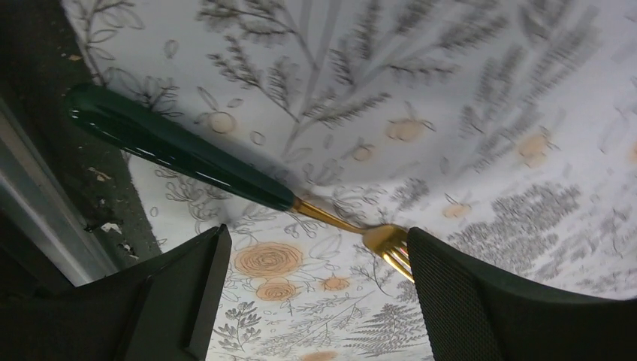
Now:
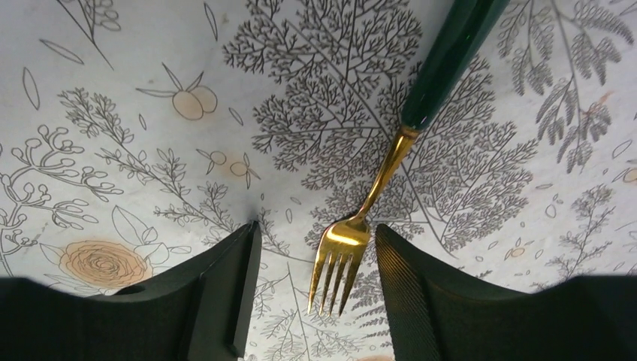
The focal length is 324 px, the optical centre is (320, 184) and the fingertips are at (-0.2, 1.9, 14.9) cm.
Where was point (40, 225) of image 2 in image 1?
[273, 226]
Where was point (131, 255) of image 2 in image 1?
[297, 260]
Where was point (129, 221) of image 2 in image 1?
[331, 244]
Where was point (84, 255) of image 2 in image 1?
[266, 251]
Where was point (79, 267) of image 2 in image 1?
[250, 257]
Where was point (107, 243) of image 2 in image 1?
[295, 250]
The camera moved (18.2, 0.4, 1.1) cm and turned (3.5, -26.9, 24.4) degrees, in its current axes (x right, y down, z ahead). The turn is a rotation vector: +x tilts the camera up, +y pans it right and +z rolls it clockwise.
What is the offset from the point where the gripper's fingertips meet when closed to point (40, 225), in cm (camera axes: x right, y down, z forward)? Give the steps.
Match in image 1: (273, 226)
Lens distortion: small
Without the rotation = (273, 226) rotated by (-3.5, 26.9, -24.4) degrees = (453, 232)
Disparity in x = 453 − 40 = 413 px
Pixels from centre = 453 − 320 = 133 px
Depth = (focal length × move right − pixels from centre × move ahead) ÷ disparity = (324 × 18.2 − 133 × 1.1) ÷ 413 = (5896.8 − 146.3) ÷ 413 = 5750.5 ÷ 413 = 13.9 cm
Right of the camera ≈ -12.2 cm
Down from the camera ≈ 1.8 cm
From the fingertips = (right, down, depth) − fingertips = (-12.2, 1.8, 13.9) − (-0.2, 1.9, 14.9) = (-12.0, -0.1, -1.0) cm
Is that point where the fingertips would close? no
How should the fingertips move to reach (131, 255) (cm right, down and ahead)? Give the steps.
Match in image 1: (297, 260)
Lens distortion: small
Without the rotation = (297, 260) rotated by (-3.5, 26.9, -24.4) degrees = (497, 258)
Disparity in x = 497 − 131 = 366 px
Pixels from centre = 497 − 320 = 177 px
Depth = (focal length × move right − pixels from centre × move ahead) ÷ disparity = (324 × 18.2 − 177 × 1.1) ÷ 366 = (5896.8 − 194.7) ÷ 366 = 5702.1 ÷ 366 = 15.6 cm
Right of the camera = (x − centre x) × depth ÷ focal length = (131 − 320) × 15.6 ÷ 324 = -9.1 cm
Down from the camera = (y − centre y) × depth ÷ focal length = (255 − 184) × 15.6 ÷ 324 = 3.4 cm
From the fingertips = (right, down, depth) − fingertips = (-9.1, 3.4, 15.6) − (-0.2, 1.9, 14.9) = (-8.9, 1.5, 0.7) cm
Is that point where the fingertips would close? no
